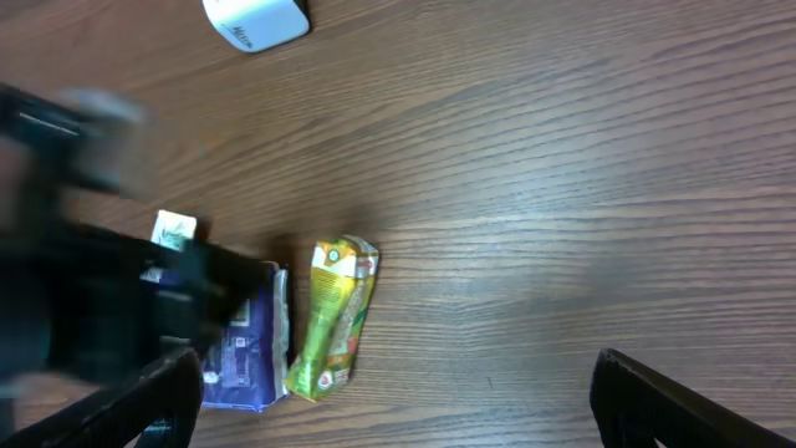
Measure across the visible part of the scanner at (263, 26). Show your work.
True size ≈ 9.6 cm
Edges: (213, 26), (310, 26)
Apparent size = 310 - 213 = 97 px
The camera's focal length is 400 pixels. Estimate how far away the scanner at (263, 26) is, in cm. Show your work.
Depth = focal length * true size / apparent size = 400 * 9.6 / 97 = 39.6 cm
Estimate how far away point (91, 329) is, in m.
0.178
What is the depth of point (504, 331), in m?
0.346
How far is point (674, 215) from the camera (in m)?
0.312
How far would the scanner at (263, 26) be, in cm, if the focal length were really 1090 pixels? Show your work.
Depth = focal length * true size / apparent size = 1090 * 9.6 / 97 = 107.9 cm
